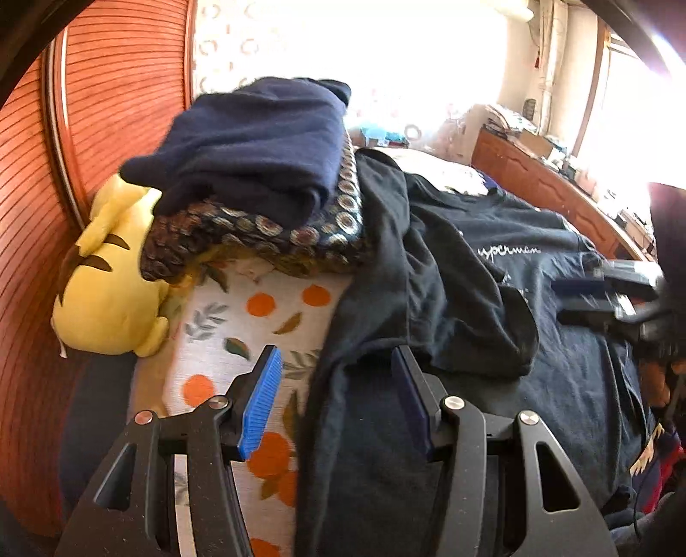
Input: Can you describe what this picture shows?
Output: A gripper's view of a bed with a dark shirt spread out on it, a stack of folded fabric beside it and a yellow plush toy near a wooden panel.
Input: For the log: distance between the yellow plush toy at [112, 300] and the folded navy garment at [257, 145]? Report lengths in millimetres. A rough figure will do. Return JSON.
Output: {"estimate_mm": 313}
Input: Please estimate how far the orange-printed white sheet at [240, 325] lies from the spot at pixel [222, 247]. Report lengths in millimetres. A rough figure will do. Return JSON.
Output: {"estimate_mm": 55}
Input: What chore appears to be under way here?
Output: Folding clothes
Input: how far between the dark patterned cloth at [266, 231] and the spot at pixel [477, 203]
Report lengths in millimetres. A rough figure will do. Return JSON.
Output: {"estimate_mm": 304}
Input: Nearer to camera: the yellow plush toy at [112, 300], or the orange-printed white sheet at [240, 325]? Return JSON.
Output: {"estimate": "orange-printed white sheet"}
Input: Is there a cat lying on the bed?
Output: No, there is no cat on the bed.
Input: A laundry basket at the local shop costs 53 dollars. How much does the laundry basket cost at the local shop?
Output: The laundry basket costs 53 dollars.
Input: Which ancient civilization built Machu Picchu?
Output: Machu Picchu was built by the Inca.
